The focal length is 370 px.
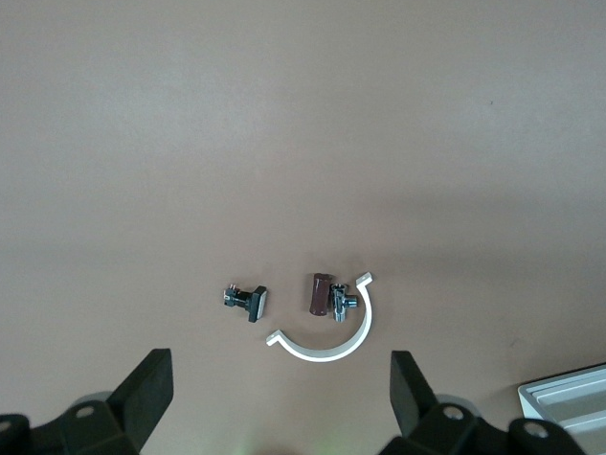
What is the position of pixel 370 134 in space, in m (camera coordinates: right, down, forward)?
(0.099, -0.136, 0.542)

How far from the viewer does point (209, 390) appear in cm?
63.6

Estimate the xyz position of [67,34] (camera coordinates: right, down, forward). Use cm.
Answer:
(-33.5, -27.3, 52.7)

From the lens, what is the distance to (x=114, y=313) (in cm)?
61.2

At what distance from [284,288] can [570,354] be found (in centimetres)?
48.5

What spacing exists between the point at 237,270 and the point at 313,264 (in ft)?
0.396

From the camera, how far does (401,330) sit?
23.75 inches

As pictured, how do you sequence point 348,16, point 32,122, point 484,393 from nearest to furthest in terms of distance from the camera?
point 348,16, point 32,122, point 484,393

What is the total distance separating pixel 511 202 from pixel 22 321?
32.05 inches

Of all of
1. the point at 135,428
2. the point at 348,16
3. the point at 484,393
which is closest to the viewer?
the point at 135,428

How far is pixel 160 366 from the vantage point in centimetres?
14.0

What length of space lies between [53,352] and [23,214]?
0.792ft

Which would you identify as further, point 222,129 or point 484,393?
point 484,393

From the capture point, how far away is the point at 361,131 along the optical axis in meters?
0.542

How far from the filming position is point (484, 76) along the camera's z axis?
52.1cm

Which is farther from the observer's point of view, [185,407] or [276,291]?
[185,407]

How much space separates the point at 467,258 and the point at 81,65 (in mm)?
642

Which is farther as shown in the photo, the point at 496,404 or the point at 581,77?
the point at 496,404

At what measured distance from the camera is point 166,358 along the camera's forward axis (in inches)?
5.79

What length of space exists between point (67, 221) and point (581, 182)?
790mm

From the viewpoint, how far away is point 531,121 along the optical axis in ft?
1.744

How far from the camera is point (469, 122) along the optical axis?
1.753 ft

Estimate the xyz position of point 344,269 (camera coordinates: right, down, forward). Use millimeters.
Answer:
(65, 66, 585)
